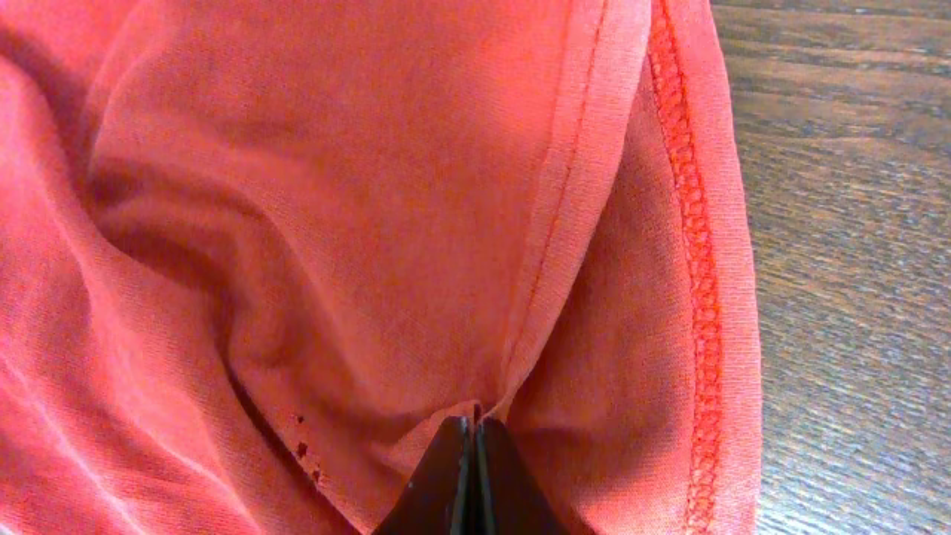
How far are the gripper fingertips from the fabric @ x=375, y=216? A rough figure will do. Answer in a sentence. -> The fabric is located 2 in from the end effector's fingertips.
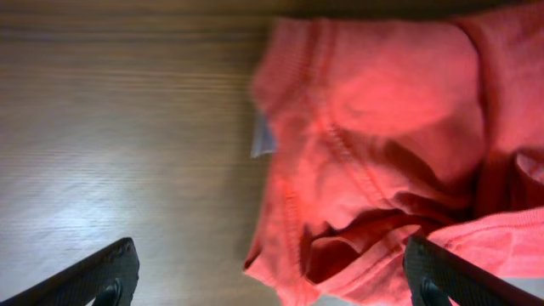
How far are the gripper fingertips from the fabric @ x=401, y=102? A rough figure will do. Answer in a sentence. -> The fabric @ x=401, y=102 is located 3 in from the end effector's fingertips.
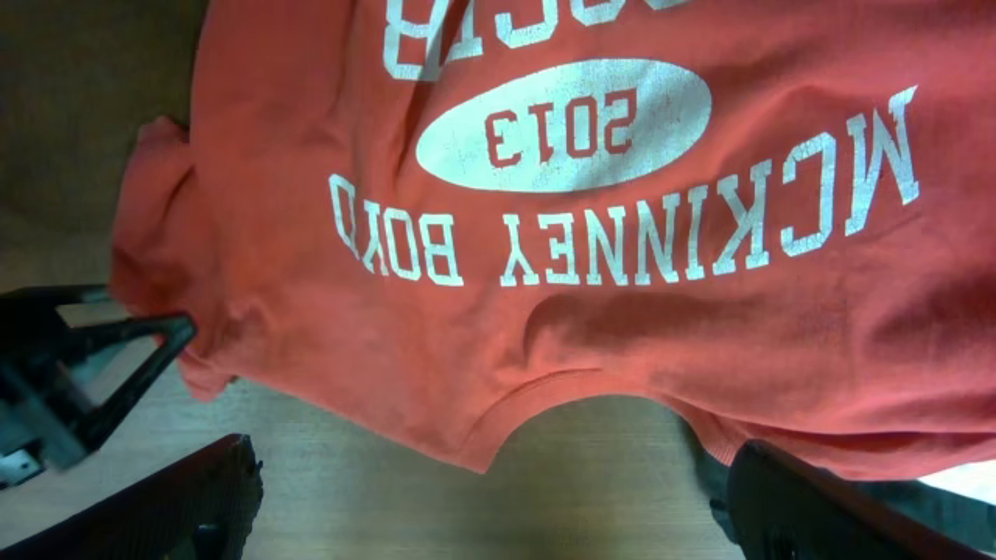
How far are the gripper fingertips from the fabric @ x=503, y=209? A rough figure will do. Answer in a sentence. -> The fabric @ x=503, y=209 is located 7 in from the end effector's fingertips.
